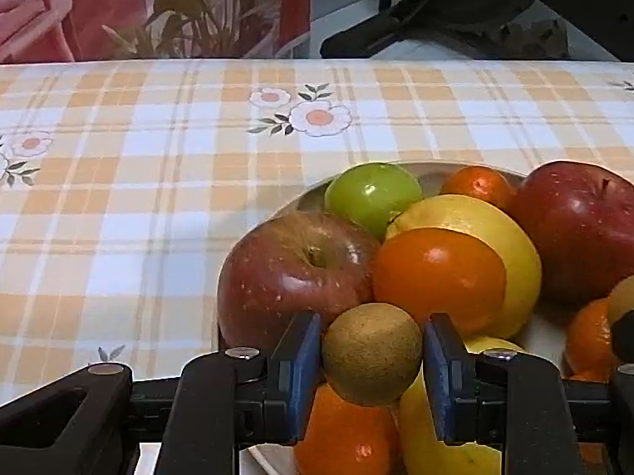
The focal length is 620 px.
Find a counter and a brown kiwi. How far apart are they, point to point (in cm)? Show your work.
Counter: pixel (49, 216), depth ≈ 29.2 cm
Brown kiwi: pixel (373, 353), depth ≈ 13.6 cm
Gap in the image plane ≈ 16.7 cm
Depth gap = 29.2 - 13.6 = 15.6 cm
Straight-line distance = sqrt(gap in the image plane^2 + depth gap^2) = sqrt(16.7^2 + 15.6^2) = 22.9 cm
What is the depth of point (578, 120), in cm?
40.1
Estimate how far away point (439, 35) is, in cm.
148.8
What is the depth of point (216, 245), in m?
0.289
